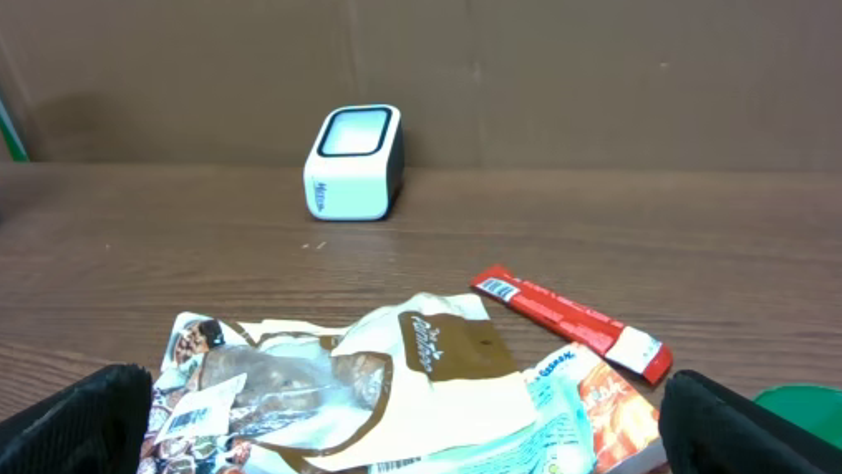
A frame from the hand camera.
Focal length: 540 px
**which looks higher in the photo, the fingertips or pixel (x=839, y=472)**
In the photo, the fingertips appear higher than pixel (x=839, y=472).

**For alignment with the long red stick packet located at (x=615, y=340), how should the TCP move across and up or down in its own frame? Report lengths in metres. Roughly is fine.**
Shift 0.13 metres to the right and 0.15 metres down.

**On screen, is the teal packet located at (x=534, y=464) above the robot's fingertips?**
No.

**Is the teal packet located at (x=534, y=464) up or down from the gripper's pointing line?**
In gripper coordinates, pointing straight at the teal packet located at (x=534, y=464) requires the gripper to move down.

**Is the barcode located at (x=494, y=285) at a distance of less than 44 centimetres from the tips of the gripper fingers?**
Yes.

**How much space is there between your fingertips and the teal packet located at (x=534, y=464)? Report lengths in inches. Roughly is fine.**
Close to 7 inches.

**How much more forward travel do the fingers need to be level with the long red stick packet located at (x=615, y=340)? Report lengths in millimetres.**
204 millimetres more.

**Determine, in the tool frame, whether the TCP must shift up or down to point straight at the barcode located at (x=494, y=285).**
To aim directly at the barcode located at (x=494, y=285), the end effector must shift, in its own frame, down.

